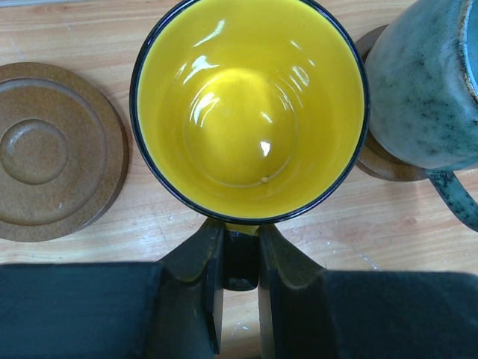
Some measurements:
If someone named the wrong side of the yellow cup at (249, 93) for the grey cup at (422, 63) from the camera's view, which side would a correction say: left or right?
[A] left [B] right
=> B
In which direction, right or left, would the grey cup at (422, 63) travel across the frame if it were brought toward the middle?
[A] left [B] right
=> A
